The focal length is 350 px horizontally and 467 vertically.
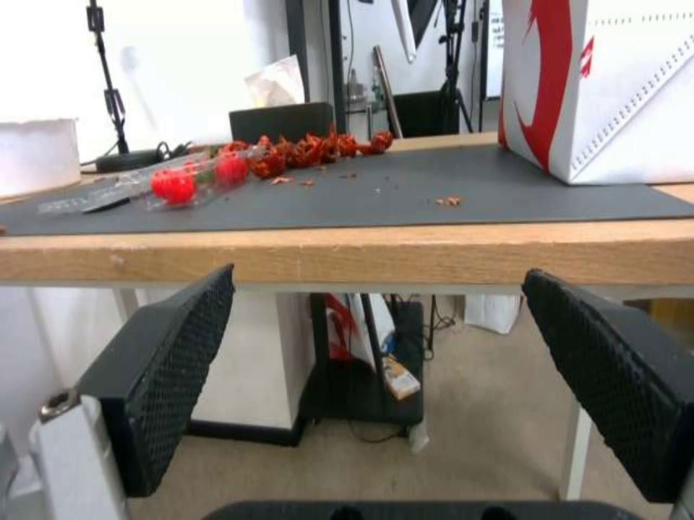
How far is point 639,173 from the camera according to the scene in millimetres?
282

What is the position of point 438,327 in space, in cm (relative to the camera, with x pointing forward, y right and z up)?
(168.2, 45.2, -24.8)

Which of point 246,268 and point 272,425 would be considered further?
point 272,425

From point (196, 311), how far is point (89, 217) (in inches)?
14.28

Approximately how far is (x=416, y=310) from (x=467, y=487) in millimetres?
740

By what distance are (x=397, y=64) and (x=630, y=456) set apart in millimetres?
2807

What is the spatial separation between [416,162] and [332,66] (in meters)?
1.079

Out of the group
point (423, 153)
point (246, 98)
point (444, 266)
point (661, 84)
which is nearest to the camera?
point (444, 266)

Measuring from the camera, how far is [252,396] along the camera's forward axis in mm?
1180

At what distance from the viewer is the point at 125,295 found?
1.087 metres

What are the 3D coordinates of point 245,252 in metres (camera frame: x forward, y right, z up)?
(0.251, -0.071, 0.004)

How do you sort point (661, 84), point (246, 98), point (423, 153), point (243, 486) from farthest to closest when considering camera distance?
point (243, 486) > point (246, 98) > point (423, 153) > point (661, 84)

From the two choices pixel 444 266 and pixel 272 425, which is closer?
pixel 444 266

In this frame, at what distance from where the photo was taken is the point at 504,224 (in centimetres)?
23.4

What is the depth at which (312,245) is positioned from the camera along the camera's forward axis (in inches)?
9.40

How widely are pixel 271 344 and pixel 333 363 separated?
0.347 meters

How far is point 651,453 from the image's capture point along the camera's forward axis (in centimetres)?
7.0

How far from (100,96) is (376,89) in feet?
6.465

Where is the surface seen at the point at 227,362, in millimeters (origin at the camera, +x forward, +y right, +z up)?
(1172, -391, -261)

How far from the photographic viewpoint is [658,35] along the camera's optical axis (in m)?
0.262

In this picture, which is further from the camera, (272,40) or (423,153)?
(272,40)

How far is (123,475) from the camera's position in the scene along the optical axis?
0.248 feet

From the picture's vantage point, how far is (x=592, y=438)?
105.5 cm
